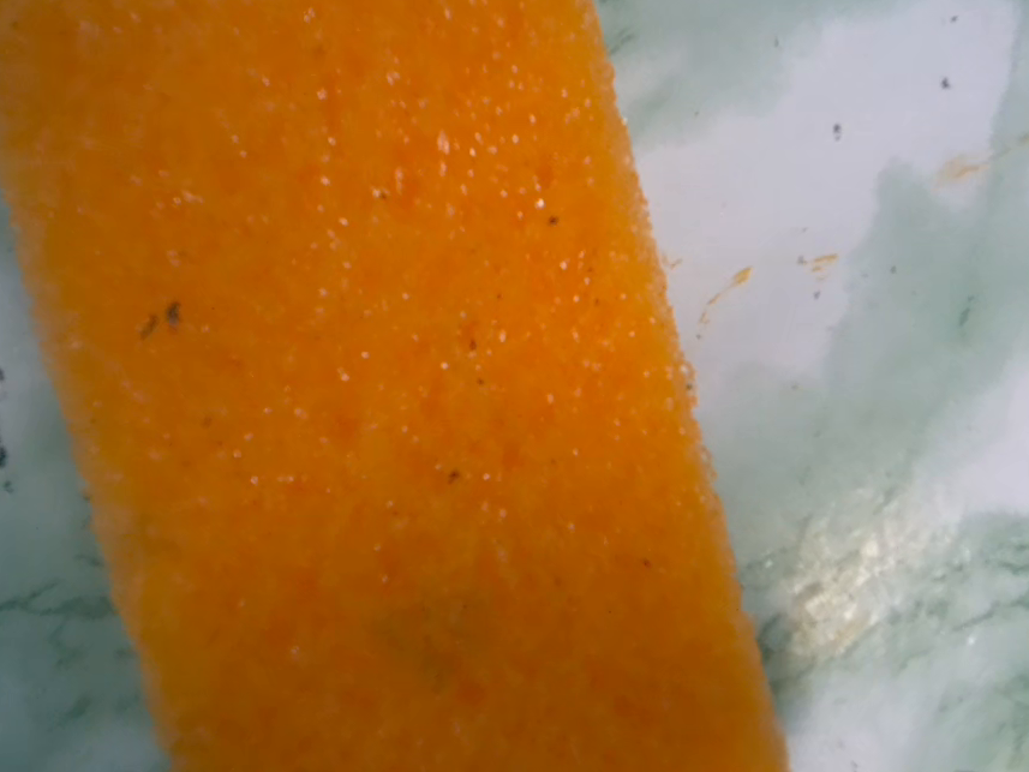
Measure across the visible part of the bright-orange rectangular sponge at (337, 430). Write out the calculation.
Real size ≈ 6.6 cm
Edges: (92, 497), (677, 339)
Apparent size = sqrt((677 - 92)^2 + (497 - 339)^2) = 606 px
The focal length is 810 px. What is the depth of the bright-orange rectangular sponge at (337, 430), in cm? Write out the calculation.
Distance from the camera = focal length * real size / apparent size = 810 * 6.6 / 606 = 8.8 cm
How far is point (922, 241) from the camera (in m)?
0.118
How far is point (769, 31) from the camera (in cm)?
11.5
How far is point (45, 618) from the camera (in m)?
0.105
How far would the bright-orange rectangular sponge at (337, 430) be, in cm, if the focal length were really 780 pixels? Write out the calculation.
Distance from the camera = focal length * real size / apparent size = 780 * 6.6 / 606 = 8.5 cm
